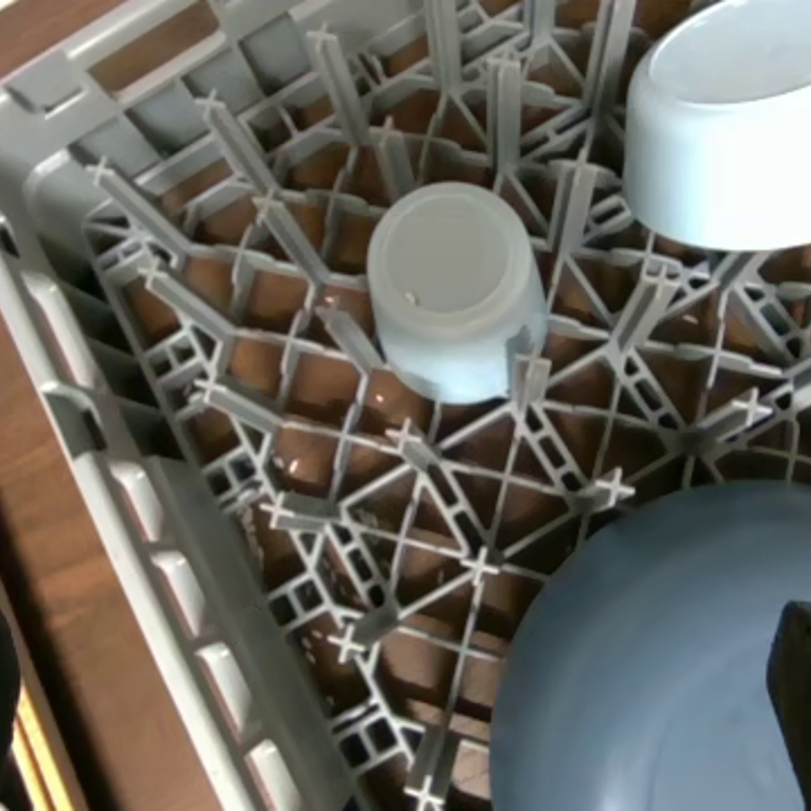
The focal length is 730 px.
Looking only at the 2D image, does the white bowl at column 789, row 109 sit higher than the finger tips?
Yes.
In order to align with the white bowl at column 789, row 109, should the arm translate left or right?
Right.
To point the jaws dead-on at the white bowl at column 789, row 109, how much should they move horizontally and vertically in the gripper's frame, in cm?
12.4 cm to the right, 6.0 cm up.
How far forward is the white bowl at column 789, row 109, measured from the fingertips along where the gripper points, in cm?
Approx. 18.0 cm.
